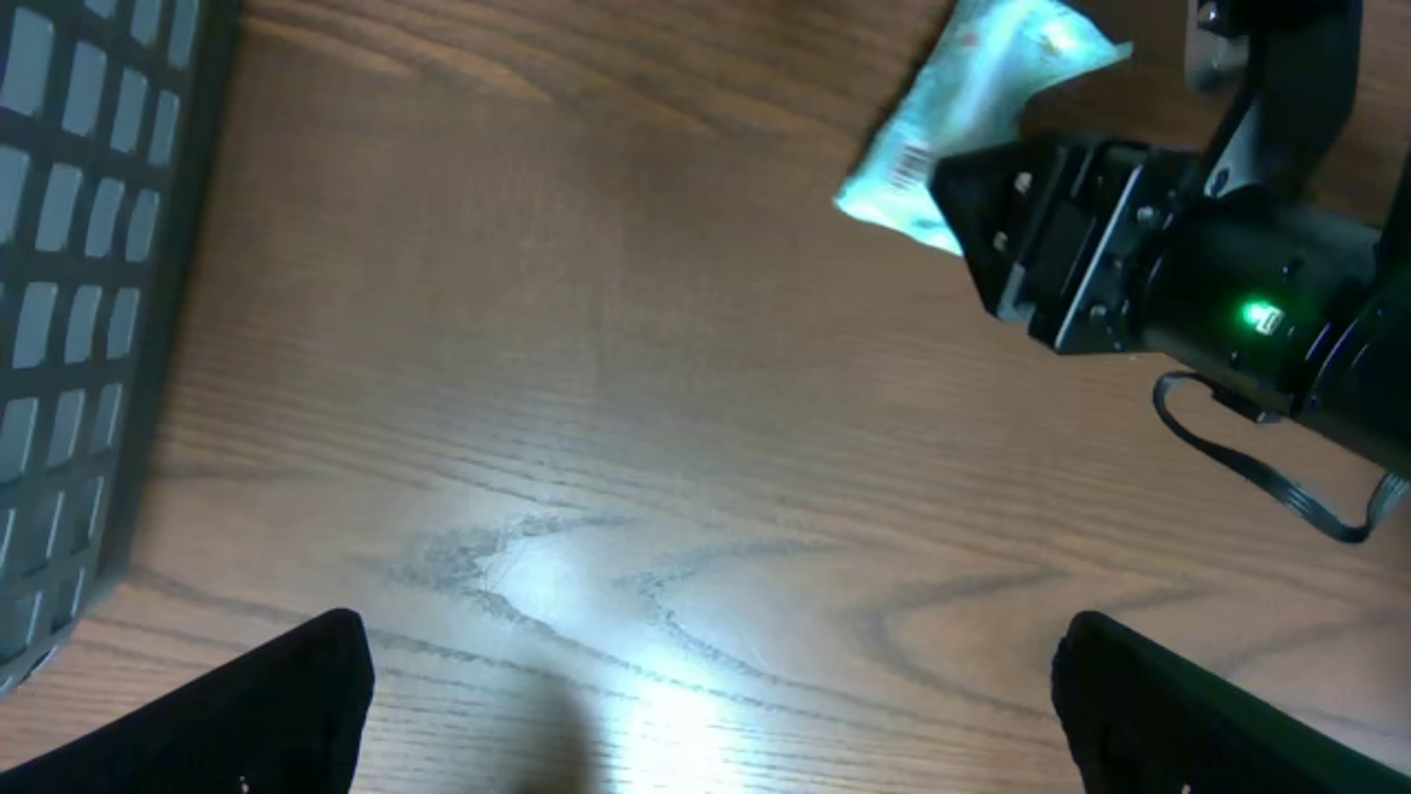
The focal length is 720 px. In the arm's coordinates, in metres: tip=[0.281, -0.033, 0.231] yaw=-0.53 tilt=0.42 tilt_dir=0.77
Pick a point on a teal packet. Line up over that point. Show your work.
Teal packet: pixel (1017, 45)
Spot straight below the gripper: (647, 443)
Offset right in the image ≈ 0.150 m
Offset up in the image ≈ 0.170 m
Image right, in the arm's axes = (cos(yaw), sin(yaw)) = (cos(-0.53), sin(-0.53)) = (0.863, -0.506)
Image up, in the arm's axes = (-sin(yaw), cos(yaw)) = (0.506, 0.863)
Move = offset right * image right + offset up * image up = 0.150 * (0.863, -0.506) + 0.170 * (0.506, 0.863) = (0.215, 0.071) m
Goal = tip + move = (0.281, -0.033) + (0.215, 0.071) = (0.496, 0.038) m
Distance to move = sqrt(0.215^2 + 0.071^2) = 0.226 m
Lined up before moving (within 0.02 m)? 0.226 >= 0.02, so no
